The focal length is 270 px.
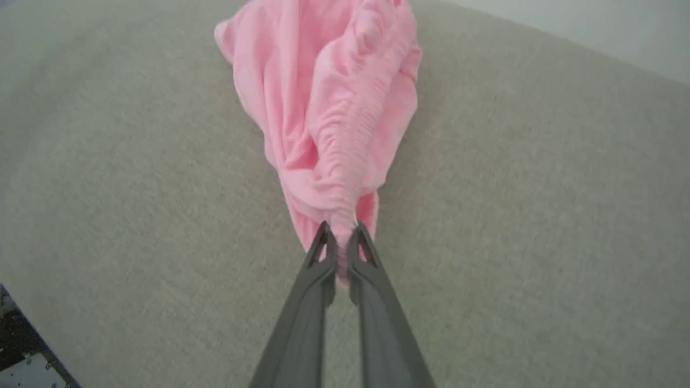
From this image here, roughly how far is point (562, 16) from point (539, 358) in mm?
427

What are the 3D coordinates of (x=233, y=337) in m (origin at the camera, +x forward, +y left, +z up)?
(0.147, 0.061, -0.080)

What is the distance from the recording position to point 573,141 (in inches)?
7.94

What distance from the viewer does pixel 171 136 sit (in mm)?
203

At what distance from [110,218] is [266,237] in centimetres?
11.1

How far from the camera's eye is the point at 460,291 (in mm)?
152

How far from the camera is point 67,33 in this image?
274 millimetres

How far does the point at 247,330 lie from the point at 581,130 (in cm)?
28.3

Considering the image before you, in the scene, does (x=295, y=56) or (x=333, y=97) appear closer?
(x=333, y=97)

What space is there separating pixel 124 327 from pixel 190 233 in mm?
63

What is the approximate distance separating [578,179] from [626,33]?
11.94 inches

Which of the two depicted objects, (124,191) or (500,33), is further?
(500,33)

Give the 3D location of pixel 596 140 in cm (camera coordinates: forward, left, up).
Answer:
(20.4, -19.9, 4.1)

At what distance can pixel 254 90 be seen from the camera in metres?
0.173

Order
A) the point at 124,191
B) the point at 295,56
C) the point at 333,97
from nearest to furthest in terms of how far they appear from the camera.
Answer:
the point at 333,97, the point at 295,56, the point at 124,191

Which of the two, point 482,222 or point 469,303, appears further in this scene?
point 482,222

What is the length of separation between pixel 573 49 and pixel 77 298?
427 mm

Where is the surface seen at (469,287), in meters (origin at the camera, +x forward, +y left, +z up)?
(0.152, -0.072, -0.054)

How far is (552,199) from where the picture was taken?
6.90 inches

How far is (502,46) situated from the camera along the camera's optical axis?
0.266 metres

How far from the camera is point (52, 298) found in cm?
15.7

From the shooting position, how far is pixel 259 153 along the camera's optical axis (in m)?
0.197

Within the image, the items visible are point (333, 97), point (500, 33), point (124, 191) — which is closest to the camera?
point (333, 97)
